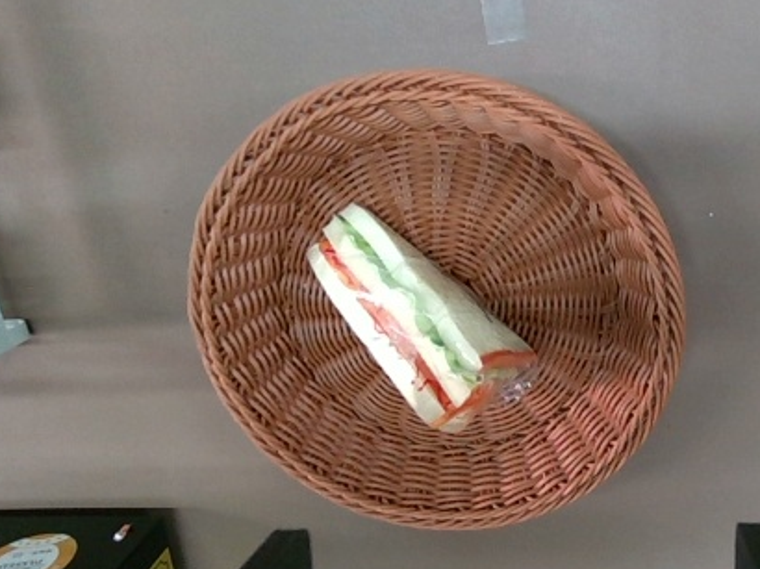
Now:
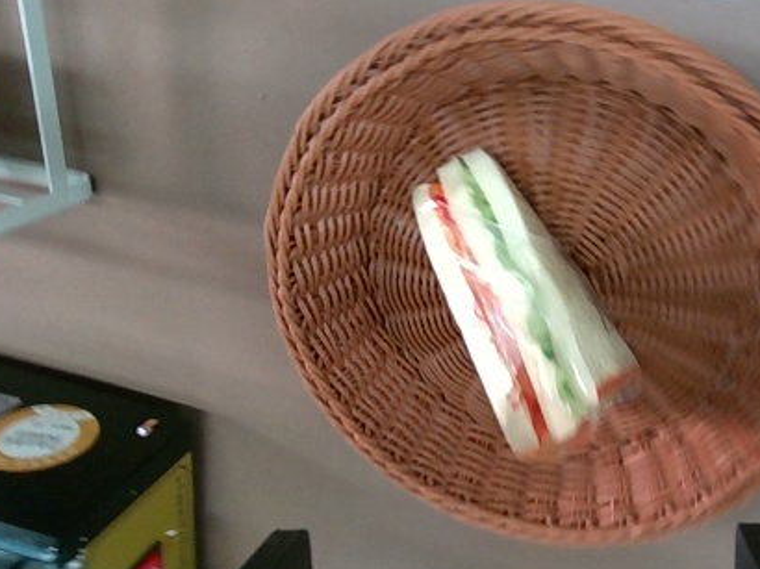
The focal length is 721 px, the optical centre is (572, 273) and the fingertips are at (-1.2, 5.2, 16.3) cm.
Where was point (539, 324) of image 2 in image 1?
[425, 321]
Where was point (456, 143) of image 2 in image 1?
[334, 206]
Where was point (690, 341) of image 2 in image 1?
[571, 321]
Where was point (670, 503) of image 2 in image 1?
[589, 458]
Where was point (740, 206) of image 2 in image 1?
[574, 197]
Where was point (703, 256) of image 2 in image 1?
[557, 246]
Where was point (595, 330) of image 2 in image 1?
[477, 320]
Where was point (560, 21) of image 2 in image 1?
[384, 85]
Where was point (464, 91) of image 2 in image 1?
[330, 162]
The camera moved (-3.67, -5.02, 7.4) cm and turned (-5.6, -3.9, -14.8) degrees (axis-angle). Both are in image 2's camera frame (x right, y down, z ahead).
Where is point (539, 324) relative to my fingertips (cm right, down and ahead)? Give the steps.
Same point in image 1: (425, 321)
Lens distortion: small
With the camera's turn undone = (425, 321) rotated by (5.6, 3.9, 14.8) degrees = (477, 219)
Shift in y = 219 − 324 = -105 px
Pixels from centre = 219 − 273 = -54 px
Depth = (focal length × move down − pixels from centre × move ahead) ÷ shift = (721 × (-5.02) − (-54) × 7.4) ÷ (-105) = (-3619.42 − (-399.6)) ÷ (-105) = -3219.82 ÷ (-105) = 30.7 cm
Right of the camera = (x − centre x) × depth ÷ focal length = (539 − 572) × 30.7 ÷ 721 = -1.4 cm
Down from the camera = (y − centre y) × depth ÷ focal length = (324 − 273) × 30.7 ÷ 721 = 2.2 cm
From the fingertips = (right, down, depth) − fingertips = (-1.4, 2.2, 30.7) − (-1.2, 5.2, 16.3) = (-0.2, -3.0, 14.4) cm
Would closing now pinch that exact spot? no
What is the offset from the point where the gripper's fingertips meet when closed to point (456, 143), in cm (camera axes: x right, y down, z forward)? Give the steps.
Same point in image 1: (334, 206)
Lens distortion: small
With the camera's turn undone = (334, 206) rotated by (5.6, 3.9, 14.8) degrees = (417, 84)
Shift in y = 84 − 143 = -59 px
Pixels from centre = 84 − 273 = -189 px
Depth = (focal length × move down − pixels from centre × move ahead) ÷ shift = (721 × (-5.02) − (-189) × 7.4) ÷ (-59) = (-3619.42 − (-1398.6)) ÷ (-59) = -2220.82 ÷ (-59) = 37.6 cm
Right of the camera = (x − centre x) × depth ÷ focal length = (456 − 572) × 37.6 ÷ 721 = -6.0 cm
Down from the camera = (y − centre y) × depth ÷ focal length = (143 − 273) × 37.6 ÷ 721 = -6.8 cm
From the fingertips = (right, down, depth) − fingertips = (-6.0, -6.8, 37.6) − (-1.2, 5.2, 16.3) = (-4.8, -12.0, 21.3) cm
Would closing now pinch that exact spot? no
